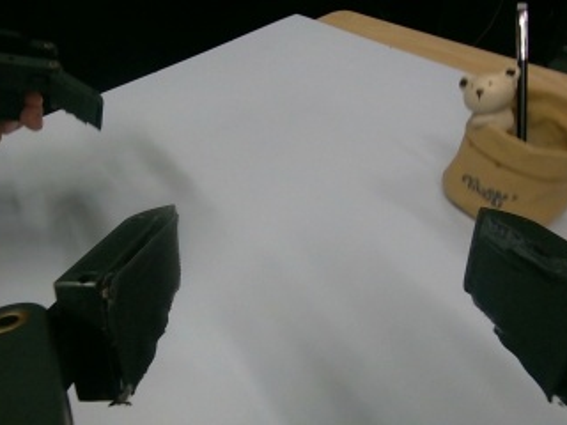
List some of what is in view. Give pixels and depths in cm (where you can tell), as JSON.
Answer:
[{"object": "holder", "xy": [525, 160], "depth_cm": 22.4}, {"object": "dark pen", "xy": [521, 61]}]

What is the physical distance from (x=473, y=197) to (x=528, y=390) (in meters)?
0.124

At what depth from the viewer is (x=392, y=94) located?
41.4 cm

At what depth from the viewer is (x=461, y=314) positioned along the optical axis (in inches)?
9.24

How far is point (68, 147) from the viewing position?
0.421 metres

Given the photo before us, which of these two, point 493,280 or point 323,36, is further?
point 323,36

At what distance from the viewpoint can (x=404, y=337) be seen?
23.0 cm

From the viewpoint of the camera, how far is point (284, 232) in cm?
29.9

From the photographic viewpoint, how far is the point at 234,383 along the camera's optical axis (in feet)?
0.737

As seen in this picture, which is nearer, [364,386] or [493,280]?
[493,280]

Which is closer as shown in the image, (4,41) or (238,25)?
(4,41)

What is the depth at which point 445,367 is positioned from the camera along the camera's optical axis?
21.5 centimetres

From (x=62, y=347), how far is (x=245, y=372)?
0.178 meters

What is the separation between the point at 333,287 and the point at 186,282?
10.6cm

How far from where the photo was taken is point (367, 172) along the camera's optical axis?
335 millimetres

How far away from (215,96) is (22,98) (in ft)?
0.759

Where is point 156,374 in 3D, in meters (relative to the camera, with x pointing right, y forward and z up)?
(-0.078, 0.235, -0.100)

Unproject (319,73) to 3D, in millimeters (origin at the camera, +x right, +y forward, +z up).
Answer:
(44, 467, 169)
